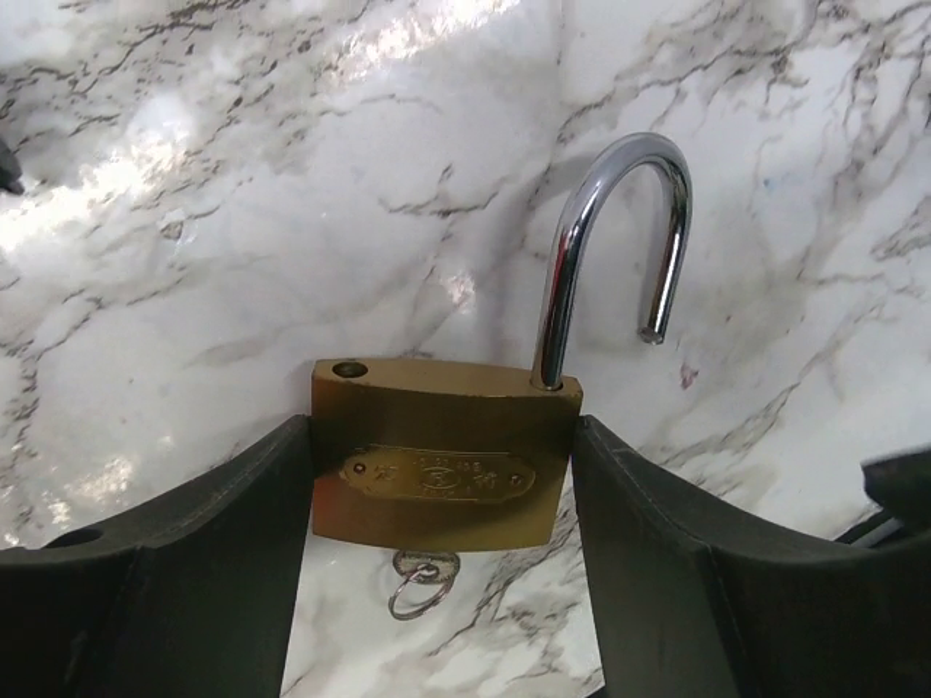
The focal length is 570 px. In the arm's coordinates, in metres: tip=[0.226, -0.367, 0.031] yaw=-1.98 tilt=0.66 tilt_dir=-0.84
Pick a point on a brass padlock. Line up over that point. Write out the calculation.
Brass padlock: pixel (441, 454)
Spot straight below the gripper: (445, 427)
Offset right in the picture ≈ -0.005 m
Offset up in the picture ≈ -0.001 m
Picture right, in the arm's axes = (cos(yaw), sin(yaw)) = (cos(-1.98), sin(-1.98)) = (-0.398, -0.917)
Picture up, in the arm's axes = (-sin(yaw), cos(yaw)) = (0.917, -0.398)
Move = offset right * picture right + offset up * picture up = -0.005 * (-0.398, -0.917) + (-0.001) * (0.917, -0.398) = (0.001, 0.005) m
New position = tip + move = (0.226, -0.367) + (0.001, 0.005) = (0.227, -0.362) m
Length of the move = sqrt(0.001^2 + 0.005^2) = 0.005 m
Lined up before the move (within 0.02 m)? 0.005 < 0.02, so yes
